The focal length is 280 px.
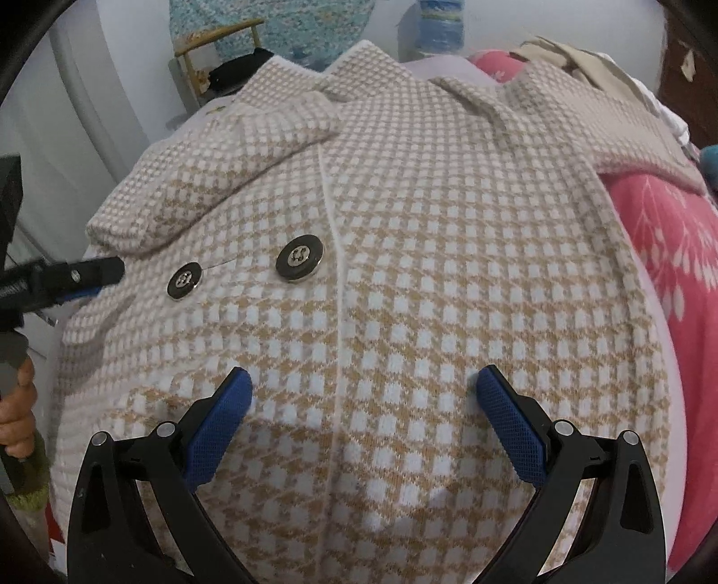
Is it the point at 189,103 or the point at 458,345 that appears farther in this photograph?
the point at 189,103

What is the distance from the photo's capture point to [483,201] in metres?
0.161

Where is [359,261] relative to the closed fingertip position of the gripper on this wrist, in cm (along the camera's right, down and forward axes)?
(-0.5, -5.4, 1.5)

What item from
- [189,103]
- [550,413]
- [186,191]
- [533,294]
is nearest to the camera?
[550,413]

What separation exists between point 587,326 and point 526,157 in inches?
5.56

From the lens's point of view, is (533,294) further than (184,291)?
No

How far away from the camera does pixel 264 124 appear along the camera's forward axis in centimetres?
19.0

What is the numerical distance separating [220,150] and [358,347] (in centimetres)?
18.5

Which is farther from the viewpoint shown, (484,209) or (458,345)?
(484,209)

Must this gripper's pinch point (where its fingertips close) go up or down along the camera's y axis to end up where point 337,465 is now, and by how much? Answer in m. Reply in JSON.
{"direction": "down", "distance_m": 0.028}

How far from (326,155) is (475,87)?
19.1 cm

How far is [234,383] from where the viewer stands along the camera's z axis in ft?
0.296

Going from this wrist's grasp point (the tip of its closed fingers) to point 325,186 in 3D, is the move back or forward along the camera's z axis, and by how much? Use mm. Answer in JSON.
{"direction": "forward", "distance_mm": 51}

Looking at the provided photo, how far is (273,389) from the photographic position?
0.347 feet

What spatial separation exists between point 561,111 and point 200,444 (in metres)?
0.338

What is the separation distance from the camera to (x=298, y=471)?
8.8 centimetres

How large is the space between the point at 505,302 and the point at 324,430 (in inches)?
4.00

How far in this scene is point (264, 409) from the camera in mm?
101

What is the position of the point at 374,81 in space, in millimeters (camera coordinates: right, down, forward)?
(10, -274, 279)

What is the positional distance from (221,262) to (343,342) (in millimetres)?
97

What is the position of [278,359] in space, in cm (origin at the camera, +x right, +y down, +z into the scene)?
(-3.8, 2.8, 11.3)

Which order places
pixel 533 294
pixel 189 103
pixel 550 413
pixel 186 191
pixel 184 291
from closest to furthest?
pixel 550 413 < pixel 533 294 < pixel 184 291 < pixel 186 191 < pixel 189 103

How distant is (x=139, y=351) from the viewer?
11.9 centimetres

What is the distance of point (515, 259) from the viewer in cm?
13.5

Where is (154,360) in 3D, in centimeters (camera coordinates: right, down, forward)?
(-11.3, 3.5, 11.2)

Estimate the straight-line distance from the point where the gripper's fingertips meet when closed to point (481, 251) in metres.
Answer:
0.087

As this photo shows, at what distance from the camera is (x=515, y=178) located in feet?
0.548
